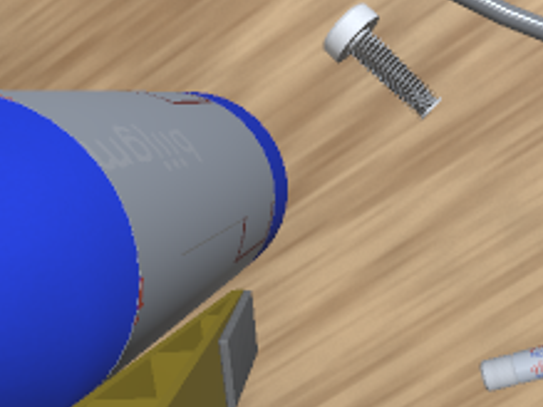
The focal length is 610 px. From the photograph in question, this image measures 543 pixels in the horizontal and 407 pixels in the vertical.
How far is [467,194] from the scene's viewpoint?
19.2 centimetres

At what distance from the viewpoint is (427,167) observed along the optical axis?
19.4cm

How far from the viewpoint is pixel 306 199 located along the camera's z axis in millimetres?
208

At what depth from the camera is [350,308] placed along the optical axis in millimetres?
210

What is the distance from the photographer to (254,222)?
0.18 m

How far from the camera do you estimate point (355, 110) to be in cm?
19.8

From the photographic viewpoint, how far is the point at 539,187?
184 millimetres

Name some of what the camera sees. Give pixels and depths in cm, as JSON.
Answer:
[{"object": "bolt", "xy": [378, 58], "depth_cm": 18.0}]
